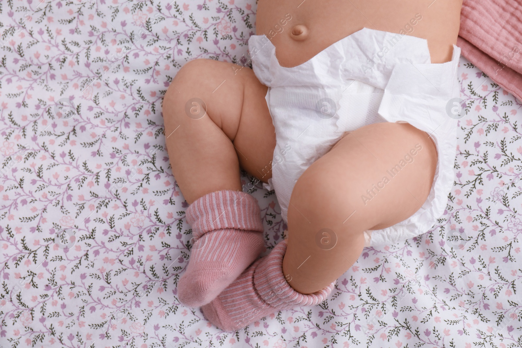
> What's the white diaper at (358, 103)'s width in mm?
about 154 millimetres
> What's the physical length of the pink sock at (259, 294) in mm?
about 105 millimetres
> At what distance from the camera does the pink sock at (259, 294) appear in mm?
about 383 millimetres
> What's the range from the camera to the white diaper at (358, 103) in mm?
about 356 millimetres
